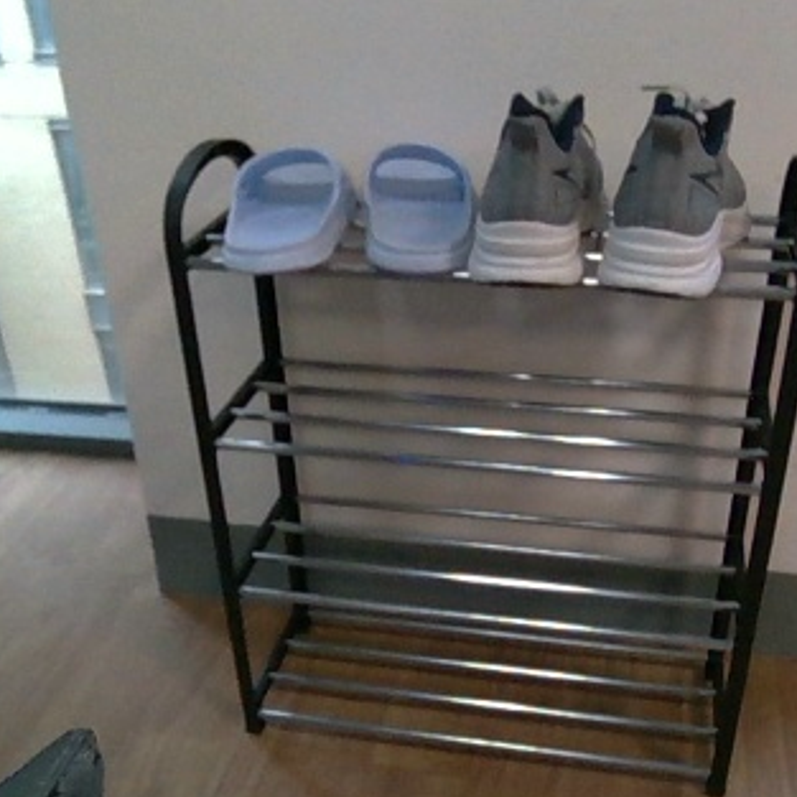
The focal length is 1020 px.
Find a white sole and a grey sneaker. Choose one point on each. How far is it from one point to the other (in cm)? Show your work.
White sole: at (518, 253), depth ≈ 77.5 cm
Grey sneaker: at (681, 197), depth ≈ 73.9 cm
Offset across the image ≈ 12.0 cm
Depth offset = 77.5 − 73.9 = 3.6 cm
Total distance = √(offset across the image² + depth offset²) = √(12.0² + 3.6²) = 12.5 cm
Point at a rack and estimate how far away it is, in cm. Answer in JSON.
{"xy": [630, 673], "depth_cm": 118.2}
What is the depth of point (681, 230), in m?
0.746
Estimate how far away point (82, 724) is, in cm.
115.3
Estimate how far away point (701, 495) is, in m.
1.097
